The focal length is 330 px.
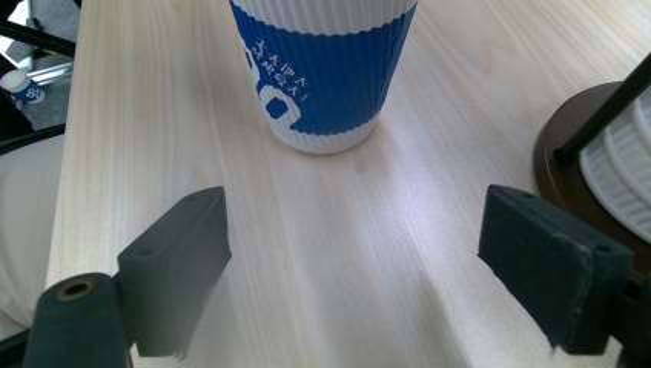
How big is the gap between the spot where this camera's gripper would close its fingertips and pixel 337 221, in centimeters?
3.9

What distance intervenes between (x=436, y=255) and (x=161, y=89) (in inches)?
6.96

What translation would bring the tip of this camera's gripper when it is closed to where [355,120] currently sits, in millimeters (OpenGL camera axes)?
(4, 34, -32)

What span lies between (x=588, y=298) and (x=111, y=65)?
257 mm

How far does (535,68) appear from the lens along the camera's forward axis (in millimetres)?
184

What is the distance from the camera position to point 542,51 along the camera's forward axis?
19.0 cm

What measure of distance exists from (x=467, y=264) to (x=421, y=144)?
0.061 meters

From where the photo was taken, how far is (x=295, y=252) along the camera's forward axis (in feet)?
0.475

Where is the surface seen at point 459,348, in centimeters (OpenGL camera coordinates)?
(5.0, -6.2, -12.3)

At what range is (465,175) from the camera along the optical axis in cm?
15.6

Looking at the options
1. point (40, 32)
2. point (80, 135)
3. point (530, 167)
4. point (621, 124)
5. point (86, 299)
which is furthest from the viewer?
point (40, 32)

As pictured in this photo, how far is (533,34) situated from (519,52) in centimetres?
1.9

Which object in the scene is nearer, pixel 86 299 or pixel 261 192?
pixel 86 299

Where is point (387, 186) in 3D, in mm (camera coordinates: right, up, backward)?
(29, -1, -157)

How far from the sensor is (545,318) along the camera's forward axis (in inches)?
2.87

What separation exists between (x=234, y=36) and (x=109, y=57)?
82mm

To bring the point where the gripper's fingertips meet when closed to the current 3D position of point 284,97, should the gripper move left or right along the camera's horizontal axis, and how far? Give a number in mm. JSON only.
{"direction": "left", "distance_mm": 24}

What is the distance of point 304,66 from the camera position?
0.112m

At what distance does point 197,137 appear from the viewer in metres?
0.178

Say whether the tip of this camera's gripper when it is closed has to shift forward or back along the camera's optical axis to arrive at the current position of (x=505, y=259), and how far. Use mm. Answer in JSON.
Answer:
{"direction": "back", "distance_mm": 26}

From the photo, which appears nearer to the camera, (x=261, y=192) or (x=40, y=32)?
(x=261, y=192)

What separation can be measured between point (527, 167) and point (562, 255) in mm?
103

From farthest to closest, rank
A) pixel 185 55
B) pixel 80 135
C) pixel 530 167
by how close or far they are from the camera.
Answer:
pixel 185 55 > pixel 80 135 > pixel 530 167

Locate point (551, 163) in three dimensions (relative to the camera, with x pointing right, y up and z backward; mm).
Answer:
(99, 9, -144)

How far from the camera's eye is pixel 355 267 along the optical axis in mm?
140

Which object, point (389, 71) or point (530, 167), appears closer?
point (389, 71)

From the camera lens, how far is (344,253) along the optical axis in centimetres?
14.3
